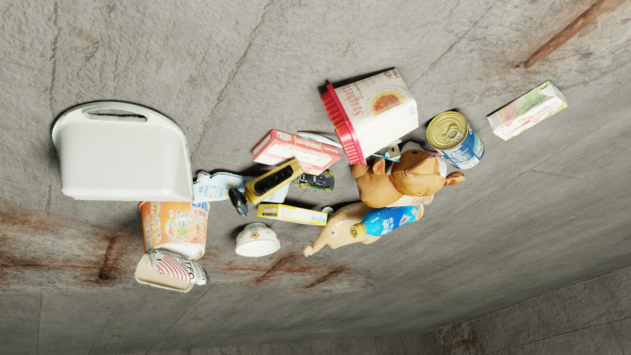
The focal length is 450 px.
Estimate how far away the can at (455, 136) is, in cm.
84.5
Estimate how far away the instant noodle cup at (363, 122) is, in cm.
70.7
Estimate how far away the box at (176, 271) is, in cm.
93.1
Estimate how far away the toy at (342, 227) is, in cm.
109.9
